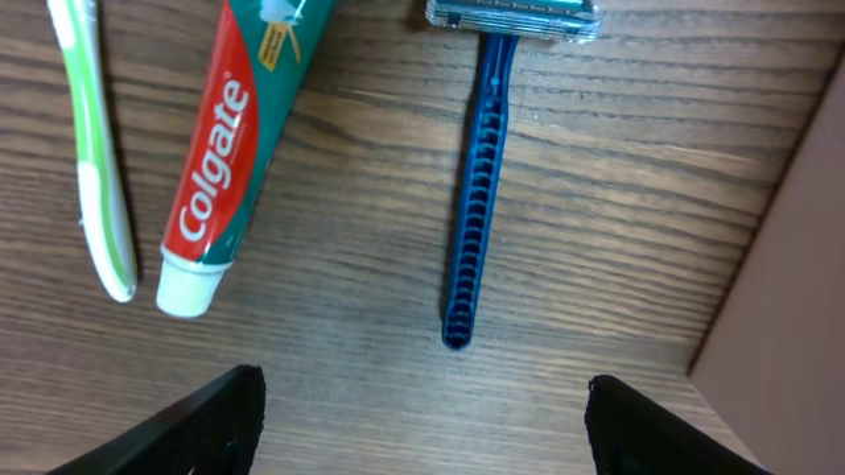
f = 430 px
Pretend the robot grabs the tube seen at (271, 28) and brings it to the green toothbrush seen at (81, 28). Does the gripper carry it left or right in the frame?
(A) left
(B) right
A
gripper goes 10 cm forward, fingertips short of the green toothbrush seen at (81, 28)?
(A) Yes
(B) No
B
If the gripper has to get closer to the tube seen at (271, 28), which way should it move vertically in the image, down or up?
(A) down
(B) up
B
